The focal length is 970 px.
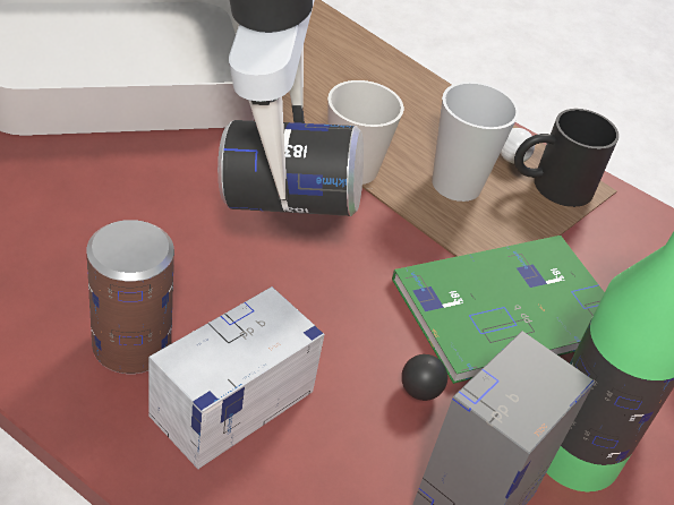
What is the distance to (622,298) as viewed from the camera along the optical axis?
673mm

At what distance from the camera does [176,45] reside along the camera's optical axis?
115.2 centimetres

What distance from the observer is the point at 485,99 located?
100.8cm

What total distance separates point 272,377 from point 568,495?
262 millimetres

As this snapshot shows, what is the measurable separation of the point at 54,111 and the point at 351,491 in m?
0.503

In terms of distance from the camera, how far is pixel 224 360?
73.7 centimetres

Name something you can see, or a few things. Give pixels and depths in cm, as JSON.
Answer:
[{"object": "can", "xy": [308, 169], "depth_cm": 76.3}, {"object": "cup", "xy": [470, 143], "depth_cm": 96.3}, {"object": "bottle", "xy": [645, 339], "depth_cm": 66.3}]

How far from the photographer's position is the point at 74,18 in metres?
1.161

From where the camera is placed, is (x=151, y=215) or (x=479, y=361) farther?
(x=151, y=215)

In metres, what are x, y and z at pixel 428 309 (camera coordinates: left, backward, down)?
(-0.085, -0.893, 0.053)

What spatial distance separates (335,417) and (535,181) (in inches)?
15.79

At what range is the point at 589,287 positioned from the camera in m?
0.945

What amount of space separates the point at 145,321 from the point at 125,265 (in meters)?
0.056

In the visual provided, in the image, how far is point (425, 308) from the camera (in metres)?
0.893

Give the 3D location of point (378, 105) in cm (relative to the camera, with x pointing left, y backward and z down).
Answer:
(-4.4, -101.8, -15.4)

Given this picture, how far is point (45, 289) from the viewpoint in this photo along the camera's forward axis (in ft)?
2.837
